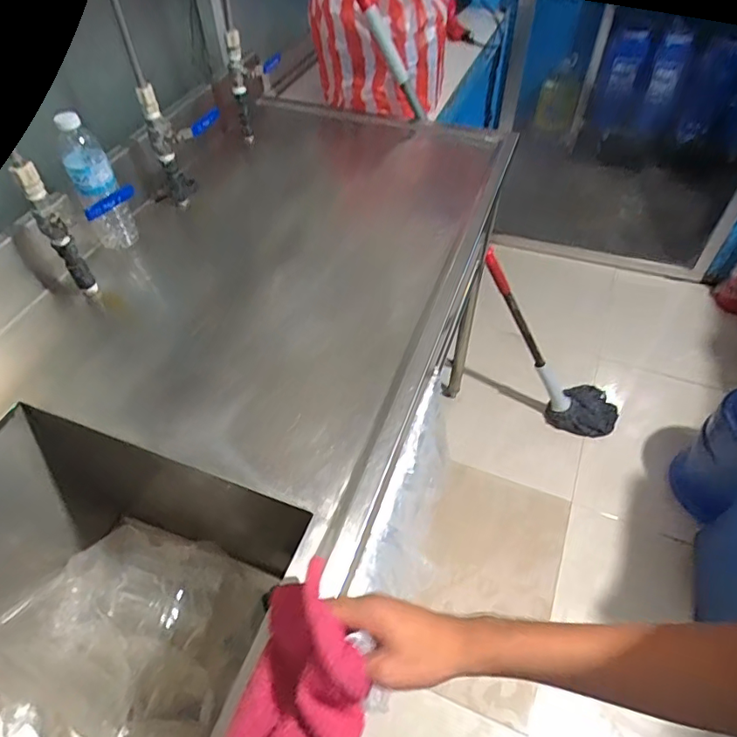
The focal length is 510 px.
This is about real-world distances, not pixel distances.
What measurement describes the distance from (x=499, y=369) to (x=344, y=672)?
153.5cm

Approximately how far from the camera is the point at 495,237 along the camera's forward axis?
105.57 inches

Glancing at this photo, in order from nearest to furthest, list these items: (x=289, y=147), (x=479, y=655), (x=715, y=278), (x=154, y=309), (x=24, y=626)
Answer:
(x=479, y=655), (x=24, y=626), (x=154, y=309), (x=289, y=147), (x=715, y=278)

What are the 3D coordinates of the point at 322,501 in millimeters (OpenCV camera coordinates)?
(-52, 150, 576)

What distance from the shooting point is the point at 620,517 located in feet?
4.920

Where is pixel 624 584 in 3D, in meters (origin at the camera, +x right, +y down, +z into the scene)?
(0.696, 0.587, 1.390)

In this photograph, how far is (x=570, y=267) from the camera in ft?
8.430

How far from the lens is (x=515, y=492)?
1570 mm

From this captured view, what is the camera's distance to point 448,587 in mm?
1169

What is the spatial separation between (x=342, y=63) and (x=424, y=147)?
27.6 centimetres

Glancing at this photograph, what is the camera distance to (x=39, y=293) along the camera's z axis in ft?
2.582

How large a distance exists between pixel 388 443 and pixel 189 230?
0.719m

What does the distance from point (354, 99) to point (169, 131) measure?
21.51 inches

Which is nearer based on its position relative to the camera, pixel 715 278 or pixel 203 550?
pixel 203 550

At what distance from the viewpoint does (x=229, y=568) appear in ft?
2.710

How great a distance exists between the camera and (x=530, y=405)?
5.962ft

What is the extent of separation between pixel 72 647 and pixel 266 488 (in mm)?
442

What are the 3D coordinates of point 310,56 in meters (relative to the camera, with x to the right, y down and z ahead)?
(-0.153, -0.821, 1.347)

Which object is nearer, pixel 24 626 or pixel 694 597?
pixel 24 626

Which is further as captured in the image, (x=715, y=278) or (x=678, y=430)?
(x=715, y=278)

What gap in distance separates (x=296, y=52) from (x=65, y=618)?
139.5cm

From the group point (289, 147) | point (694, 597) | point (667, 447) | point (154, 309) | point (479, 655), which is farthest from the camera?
point (667, 447)

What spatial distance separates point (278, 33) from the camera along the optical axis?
4.489 feet
